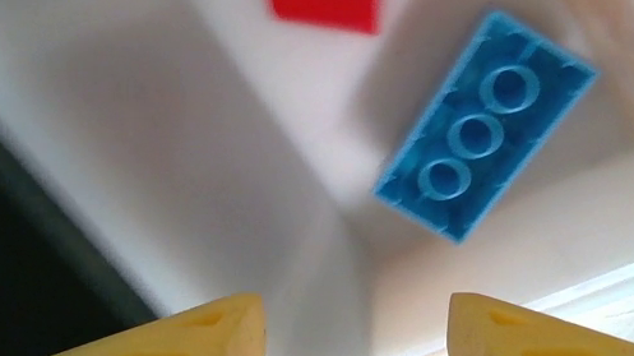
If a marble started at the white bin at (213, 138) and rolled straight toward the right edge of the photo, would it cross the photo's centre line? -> yes
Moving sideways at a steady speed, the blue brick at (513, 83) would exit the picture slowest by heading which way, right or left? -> left
